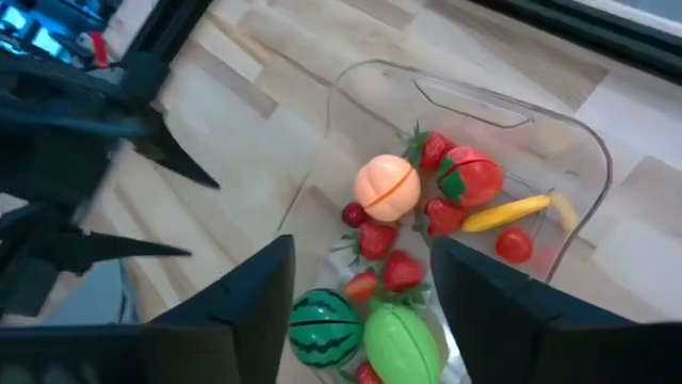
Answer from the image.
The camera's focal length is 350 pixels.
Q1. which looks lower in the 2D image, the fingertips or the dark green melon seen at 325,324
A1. The dark green melon seen at 325,324

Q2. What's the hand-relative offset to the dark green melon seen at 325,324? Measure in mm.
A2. Left 21 mm; down 127 mm; forward 109 mm

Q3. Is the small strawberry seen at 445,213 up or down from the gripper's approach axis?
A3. Down

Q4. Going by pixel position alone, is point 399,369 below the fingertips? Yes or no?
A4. Yes

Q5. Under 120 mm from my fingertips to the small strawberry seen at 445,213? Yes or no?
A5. No

